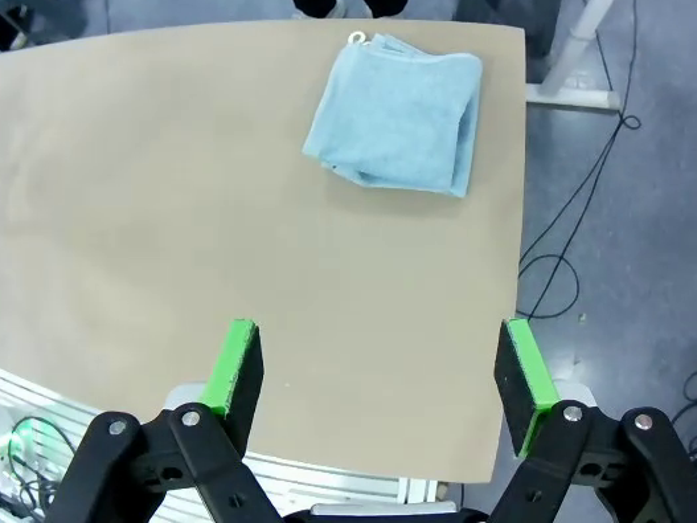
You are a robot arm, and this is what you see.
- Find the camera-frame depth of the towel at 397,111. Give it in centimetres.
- 58.1 cm
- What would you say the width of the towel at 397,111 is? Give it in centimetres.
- 19.2 cm
